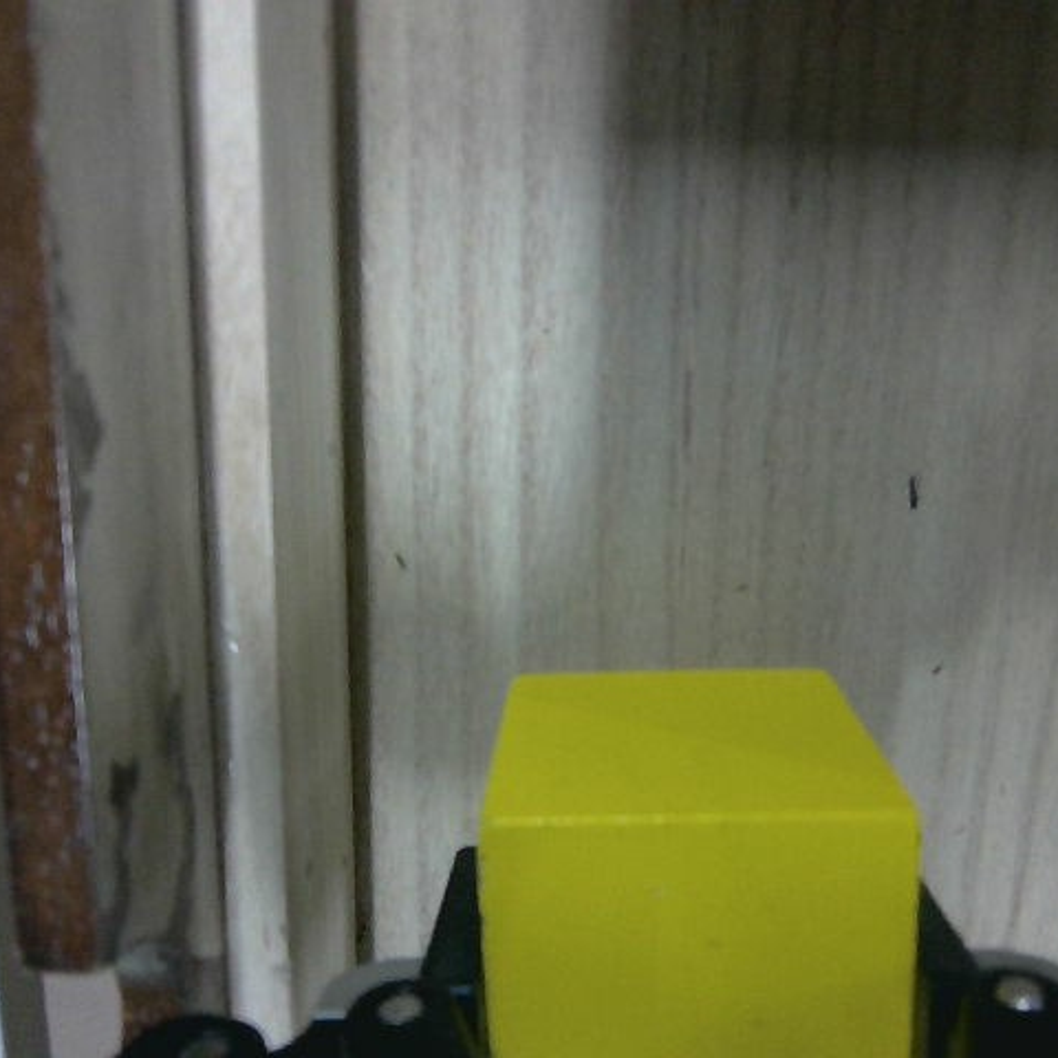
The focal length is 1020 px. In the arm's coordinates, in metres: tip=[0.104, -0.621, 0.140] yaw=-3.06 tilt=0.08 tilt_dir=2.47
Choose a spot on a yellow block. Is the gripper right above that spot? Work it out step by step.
Yellow block: pixel (702, 838)
Going straight down, the gripper lands at: (676, 899)
Offset right in the picture: about -0.002 m
Offset up in the picture: about 0.029 m
Picture right, in the arm's axes = (cos(yaw), sin(yaw)) = (cos(-3.06), sin(-3.06)) = (-0.997, -0.082)
Picture up, in the arm's axes = (-sin(yaw), cos(yaw)) = (0.082, -0.997)
Move = offset right * picture right + offset up * picture up = -0.002 * (-0.997, -0.082) + 0.029 * (0.082, -0.997) = (0.004, -0.029) m
Goal = tip + move = (0.104, -0.621) + (0.004, -0.029) = (0.108, -0.650) m
Length of the move = sqrt(0.004^2 + (-0.029)^2) = 0.029 m
Lined up (within 0.02 m)? 0.029 >= 0.02, so no
